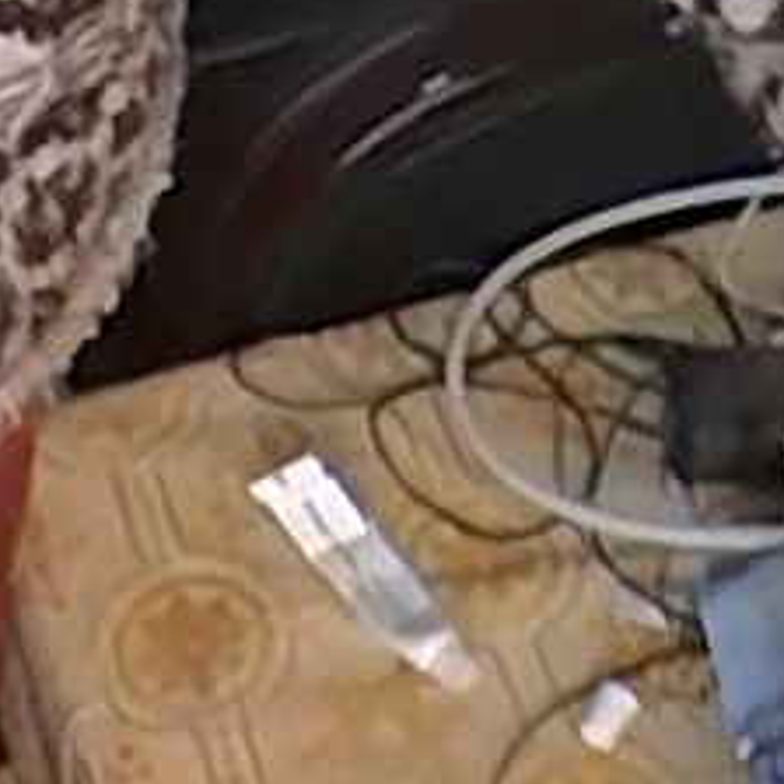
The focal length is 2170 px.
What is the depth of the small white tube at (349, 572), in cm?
83.4
